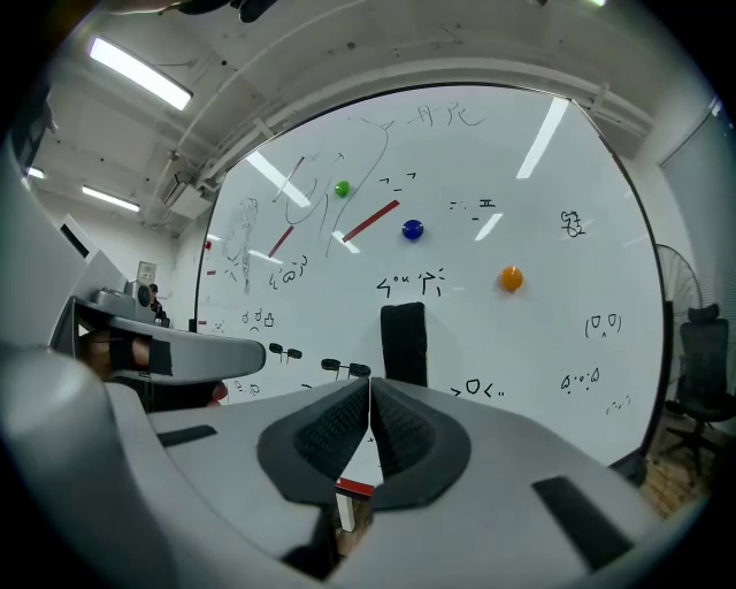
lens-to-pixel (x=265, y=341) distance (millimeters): 300
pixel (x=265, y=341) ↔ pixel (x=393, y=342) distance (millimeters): 250
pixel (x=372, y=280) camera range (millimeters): 247
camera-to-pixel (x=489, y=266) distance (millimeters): 200
